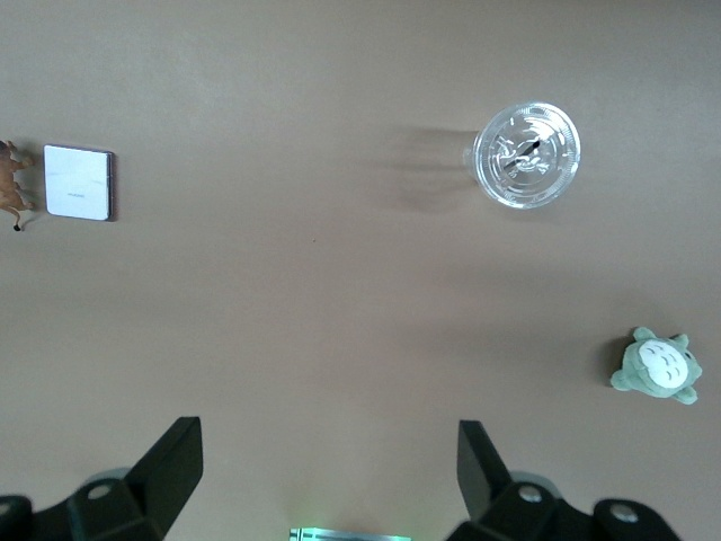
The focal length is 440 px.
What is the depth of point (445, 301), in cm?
59.2
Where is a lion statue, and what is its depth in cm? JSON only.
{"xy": [14, 195], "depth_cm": 53.0}
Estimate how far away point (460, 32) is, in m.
0.51
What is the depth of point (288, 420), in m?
0.63
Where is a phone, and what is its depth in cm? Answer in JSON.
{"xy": [79, 184], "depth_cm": 53.4}
